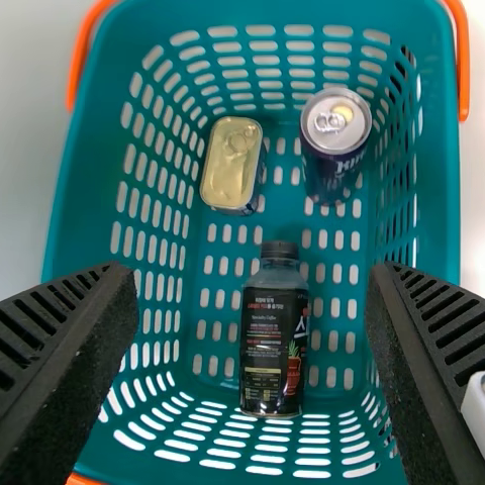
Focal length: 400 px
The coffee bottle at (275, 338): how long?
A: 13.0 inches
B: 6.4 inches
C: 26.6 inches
B

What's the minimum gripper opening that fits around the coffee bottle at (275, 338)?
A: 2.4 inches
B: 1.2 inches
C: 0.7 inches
A

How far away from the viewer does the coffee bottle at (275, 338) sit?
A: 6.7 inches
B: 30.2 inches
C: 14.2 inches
C

